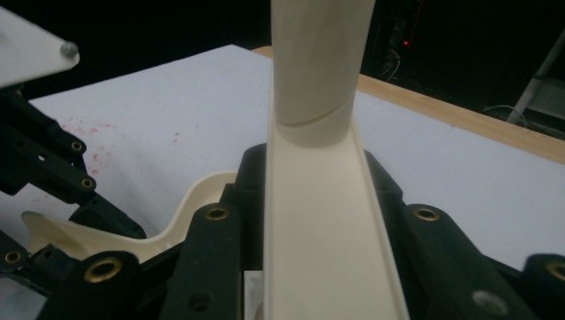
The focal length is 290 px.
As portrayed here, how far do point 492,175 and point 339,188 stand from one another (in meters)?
0.251

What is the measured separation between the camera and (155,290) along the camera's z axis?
0.065 meters

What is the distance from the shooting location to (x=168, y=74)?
1.379 feet

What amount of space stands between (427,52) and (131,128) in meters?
1.749

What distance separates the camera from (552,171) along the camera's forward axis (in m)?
0.267

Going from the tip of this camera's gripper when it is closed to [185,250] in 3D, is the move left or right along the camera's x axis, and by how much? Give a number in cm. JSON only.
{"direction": "left", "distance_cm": 2.9}

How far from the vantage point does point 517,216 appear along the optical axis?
8.79 inches

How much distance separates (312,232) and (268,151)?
32 mm

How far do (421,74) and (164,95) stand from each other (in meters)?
1.704

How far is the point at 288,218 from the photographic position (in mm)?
75

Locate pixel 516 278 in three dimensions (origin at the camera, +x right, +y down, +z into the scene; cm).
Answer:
(5.1, 2.6, 6.2)

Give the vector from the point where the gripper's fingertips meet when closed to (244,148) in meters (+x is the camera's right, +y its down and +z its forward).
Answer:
(-0.045, -0.017, 0.170)

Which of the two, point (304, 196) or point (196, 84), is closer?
point (304, 196)

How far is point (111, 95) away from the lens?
0.366m

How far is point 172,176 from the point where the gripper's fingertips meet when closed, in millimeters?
172

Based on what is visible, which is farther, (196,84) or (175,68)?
(175,68)

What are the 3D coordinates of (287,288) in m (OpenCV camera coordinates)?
(0.001, 0.028, 0.062)

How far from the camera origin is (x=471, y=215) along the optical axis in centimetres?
22.3

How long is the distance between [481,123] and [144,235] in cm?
39.9

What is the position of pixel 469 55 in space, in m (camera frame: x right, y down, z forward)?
(0.943, -0.525, 1.443)

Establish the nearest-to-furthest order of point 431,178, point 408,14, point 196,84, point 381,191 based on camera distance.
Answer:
point 381,191 < point 431,178 < point 196,84 < point 408,14

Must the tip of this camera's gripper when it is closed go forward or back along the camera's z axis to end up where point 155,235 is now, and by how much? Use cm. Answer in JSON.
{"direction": "forward", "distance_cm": 9.0}

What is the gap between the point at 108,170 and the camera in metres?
0.254

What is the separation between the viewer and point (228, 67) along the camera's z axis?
446 mm

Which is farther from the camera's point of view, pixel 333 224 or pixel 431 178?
pixel 431 178

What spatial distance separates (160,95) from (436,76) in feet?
5.488

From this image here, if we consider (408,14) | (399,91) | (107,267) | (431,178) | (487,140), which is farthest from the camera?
(408,14)
